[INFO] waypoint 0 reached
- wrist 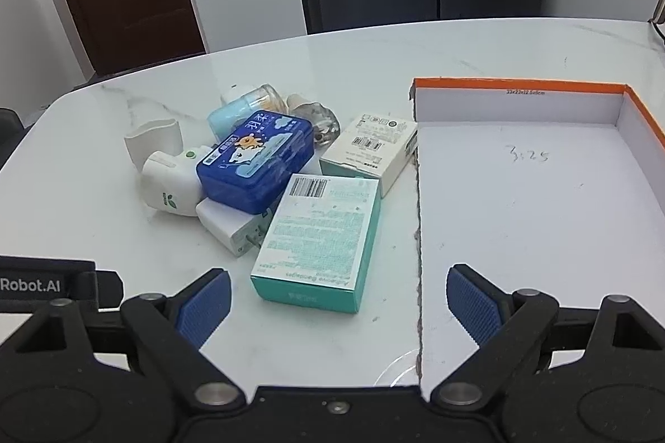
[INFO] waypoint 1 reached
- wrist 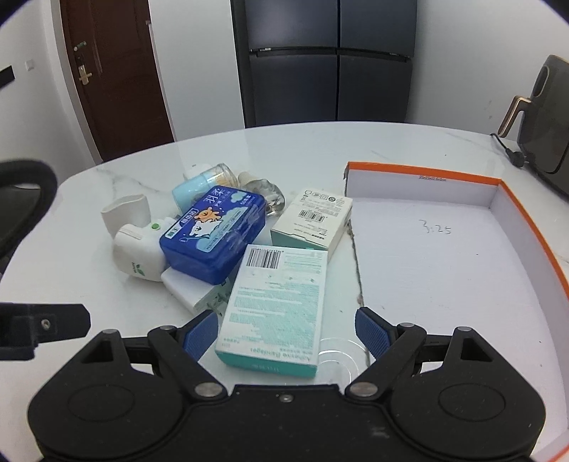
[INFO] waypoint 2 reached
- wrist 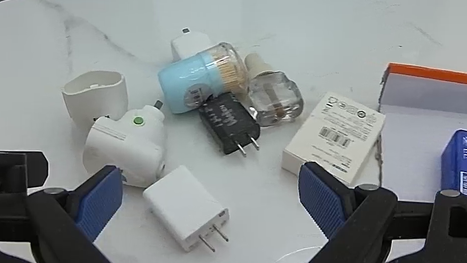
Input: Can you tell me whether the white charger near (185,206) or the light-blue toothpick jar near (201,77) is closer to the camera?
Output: white charger
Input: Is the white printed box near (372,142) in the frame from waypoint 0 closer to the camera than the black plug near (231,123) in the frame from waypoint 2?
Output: No
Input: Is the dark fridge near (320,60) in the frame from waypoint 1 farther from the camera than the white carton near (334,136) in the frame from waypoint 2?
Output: Yes
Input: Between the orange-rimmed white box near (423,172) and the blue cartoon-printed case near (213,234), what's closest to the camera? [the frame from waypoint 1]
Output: blue cartoon-printed case
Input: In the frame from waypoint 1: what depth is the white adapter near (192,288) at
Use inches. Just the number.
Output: 8.0
